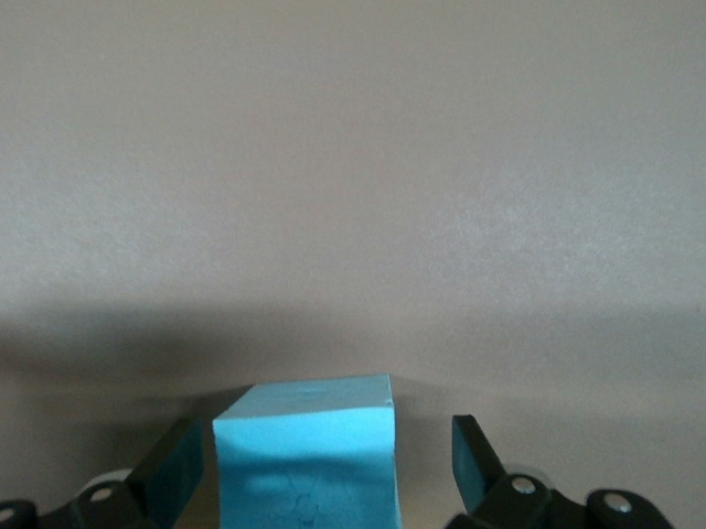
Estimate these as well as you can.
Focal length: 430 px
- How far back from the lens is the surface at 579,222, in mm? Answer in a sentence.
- Seen from the camera, the surface at 579,222 lies at a depth of 199 millimetres.
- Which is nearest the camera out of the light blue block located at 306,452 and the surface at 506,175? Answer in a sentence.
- Weighing the light blue block located at 306,452 against the surface at 506,175 for camera distance, the nearer is the light blue block located at 306,452.
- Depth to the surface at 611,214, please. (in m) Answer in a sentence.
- The camera is separated from the surface at 611,214 by 0.198 metres.
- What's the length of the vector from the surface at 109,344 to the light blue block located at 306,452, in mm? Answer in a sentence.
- distance from the surface at 109,344 to the light blue block located at 306,452 is roughly 121 millimetres
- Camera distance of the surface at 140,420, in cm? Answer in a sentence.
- The surface at 140,420 lies at roughly 19.8 centimetres from the camera.
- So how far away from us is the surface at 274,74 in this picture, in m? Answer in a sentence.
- The distance between the lens and the surface at 274,74 is 0.204 metres.
